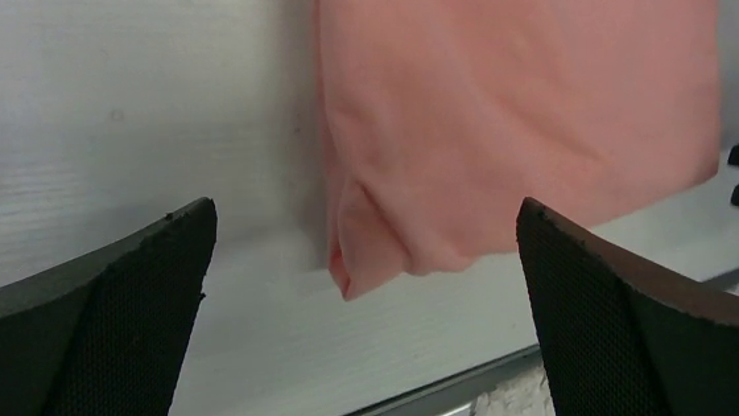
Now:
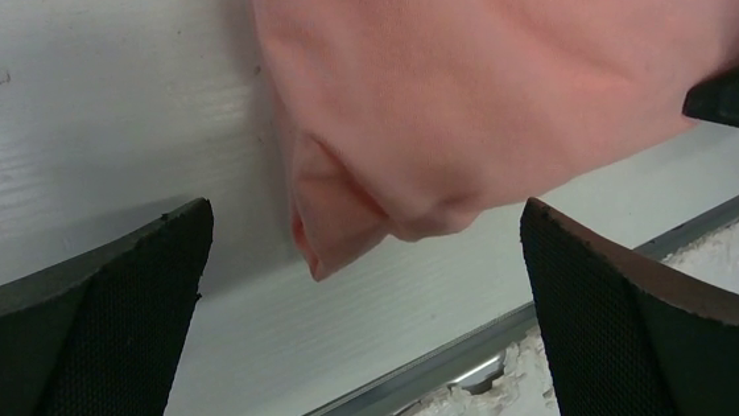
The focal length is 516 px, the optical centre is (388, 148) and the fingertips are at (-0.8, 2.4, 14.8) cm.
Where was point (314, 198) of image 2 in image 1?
[354, 231]
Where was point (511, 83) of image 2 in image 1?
[504, 156]
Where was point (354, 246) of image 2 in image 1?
[379, 274]
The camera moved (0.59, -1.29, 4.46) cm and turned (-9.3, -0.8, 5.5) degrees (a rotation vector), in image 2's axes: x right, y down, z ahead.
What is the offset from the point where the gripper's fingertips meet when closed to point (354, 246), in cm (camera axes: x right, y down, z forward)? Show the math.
Match in image 1: (379, 274)
Lens distortion: small
Corrected for the turn = (379, 274) rotated by (9.3, 0.8, -5.5) degrees = (394, 188)
Disparity in y = 188 - 246 = -58 px
Pixels from centre = 188 - 148 = 40 px
Depth = (focal length × move down - pixels from centre × move ahead) / disparity = (516 × (-1.29) - 40 × 4.46) / (-58) = (-665.64 - 178.4) / (-58) = -844.04 / (-58) = 14.6 cm
Right of the camera = (x - centre x) × depth / focal length = (354 - 388) × 14.6 / 516 = -1.0 cm
Down from the camera = (y - centre y) × depth / focal length = (246 - 148) × 14.6 / 516 = 2.8 cm
From the fingertips = (right, down, depth) - fingertips = (-1.0, 2.8, 14.6) - (-0.8, 2.4, 14.8) = (-0.2, 0.4, -0.2) cm
If I closed now, would that point be between the fingertips? yes
